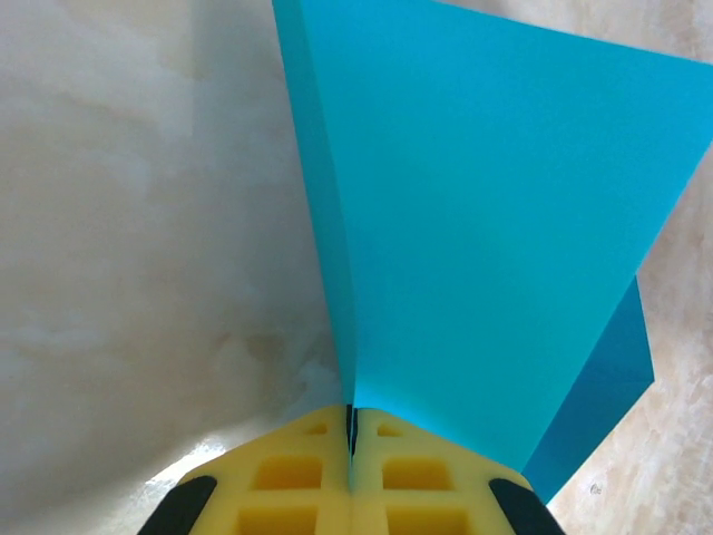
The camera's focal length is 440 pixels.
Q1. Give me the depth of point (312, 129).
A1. roughly 99mm

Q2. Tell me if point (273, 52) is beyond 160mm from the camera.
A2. no

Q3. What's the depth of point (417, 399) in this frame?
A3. roughly 128mm

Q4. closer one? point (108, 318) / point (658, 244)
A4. point (108, 318)

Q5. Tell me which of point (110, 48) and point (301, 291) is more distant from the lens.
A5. point (301, 291)

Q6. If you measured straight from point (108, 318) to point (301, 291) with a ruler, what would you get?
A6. roughly 41mm

